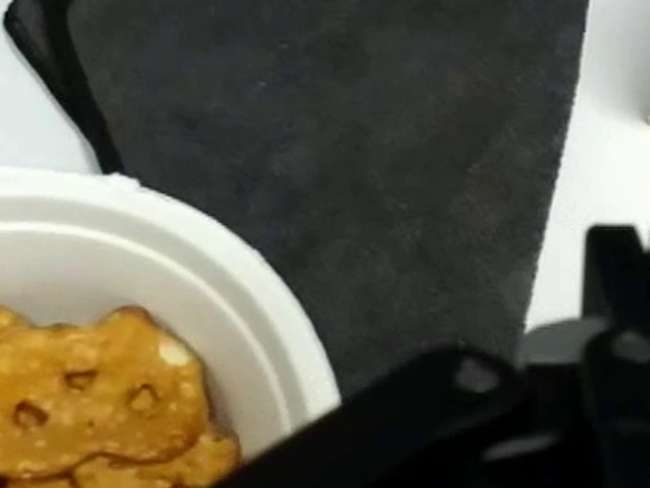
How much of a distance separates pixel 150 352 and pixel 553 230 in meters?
0.138

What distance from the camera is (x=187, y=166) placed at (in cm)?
35.4

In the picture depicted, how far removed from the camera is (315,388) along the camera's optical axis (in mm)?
264

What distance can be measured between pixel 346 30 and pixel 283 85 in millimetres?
32

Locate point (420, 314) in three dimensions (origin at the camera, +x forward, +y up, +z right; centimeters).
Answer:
(32.8, -2.0, 2.8)

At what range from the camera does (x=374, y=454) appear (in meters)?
0.108

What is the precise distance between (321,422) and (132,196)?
0.596ft

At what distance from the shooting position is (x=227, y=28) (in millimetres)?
383

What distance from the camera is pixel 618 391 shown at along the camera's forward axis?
0.386 feet

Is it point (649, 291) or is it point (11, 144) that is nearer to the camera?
point (649, 291)

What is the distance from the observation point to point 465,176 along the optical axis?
0.354 meters

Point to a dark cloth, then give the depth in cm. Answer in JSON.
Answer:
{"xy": [349, 30], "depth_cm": 38.5}

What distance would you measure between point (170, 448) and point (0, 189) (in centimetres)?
7.6

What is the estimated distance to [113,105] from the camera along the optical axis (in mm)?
366

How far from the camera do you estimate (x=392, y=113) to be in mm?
369

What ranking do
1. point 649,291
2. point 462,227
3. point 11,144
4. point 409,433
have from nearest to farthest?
point 409,433
point 649,291
point 462,227
point 11,144

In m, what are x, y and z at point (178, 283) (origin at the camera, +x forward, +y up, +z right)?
(0.289, -0.010, -0.036)

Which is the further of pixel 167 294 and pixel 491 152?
pixel 491 152
